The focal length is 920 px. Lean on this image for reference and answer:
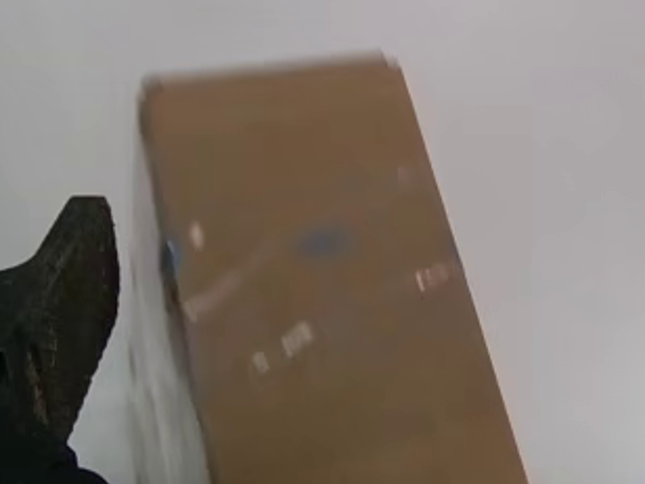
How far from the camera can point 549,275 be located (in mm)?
430

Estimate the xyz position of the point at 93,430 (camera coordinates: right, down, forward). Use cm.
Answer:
(-9.2, 7.6, 37.9)

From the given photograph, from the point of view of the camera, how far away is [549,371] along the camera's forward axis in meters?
0.413

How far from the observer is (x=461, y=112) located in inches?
17.95

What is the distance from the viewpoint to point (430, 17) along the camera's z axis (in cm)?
47.4

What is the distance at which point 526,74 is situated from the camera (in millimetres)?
469

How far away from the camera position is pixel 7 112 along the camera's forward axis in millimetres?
423

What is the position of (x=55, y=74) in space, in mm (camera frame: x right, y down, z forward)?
(-127, -80, 434)

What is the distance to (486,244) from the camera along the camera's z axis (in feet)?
1.416

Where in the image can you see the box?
(327, 313)

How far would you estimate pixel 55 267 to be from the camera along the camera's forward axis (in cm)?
12.4

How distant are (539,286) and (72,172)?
0.221 metres
